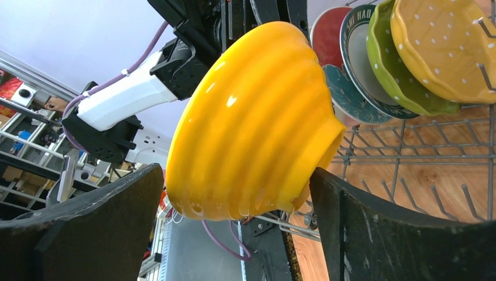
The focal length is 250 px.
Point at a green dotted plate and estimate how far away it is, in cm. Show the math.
Pixel: (402, 86)
Opposite edges: (372, 17), (433, 115)
Size in pixels = sqrt((433 - 372)^2 + (115 - 17)^2) = 115 px
Physical size ≈ 15.9 cm
Depth = focal length * physical size / size in pixels = 250 * 15.9 / 115 = 34.6 cm
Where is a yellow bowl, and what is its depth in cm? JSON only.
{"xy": [261, 130], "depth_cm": 10.4}
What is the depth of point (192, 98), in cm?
10.2
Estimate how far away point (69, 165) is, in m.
0.741
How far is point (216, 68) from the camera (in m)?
0.100
